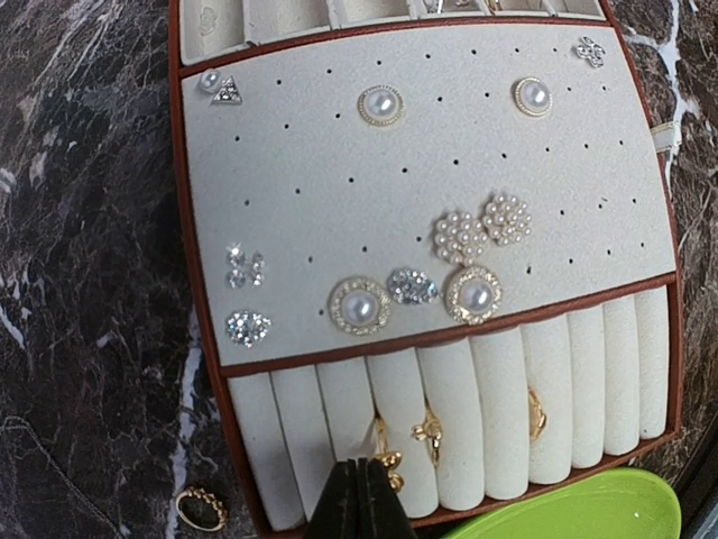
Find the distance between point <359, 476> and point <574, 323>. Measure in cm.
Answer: Around 7.5cm.
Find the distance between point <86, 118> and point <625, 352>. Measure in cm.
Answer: Around 21.8cm.
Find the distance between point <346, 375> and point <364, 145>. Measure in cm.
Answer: Around 6.2cm.
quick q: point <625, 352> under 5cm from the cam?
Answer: Nope.
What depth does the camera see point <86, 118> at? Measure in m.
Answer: Around 0.125m.
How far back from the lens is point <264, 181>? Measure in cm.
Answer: Around 10.0cm.
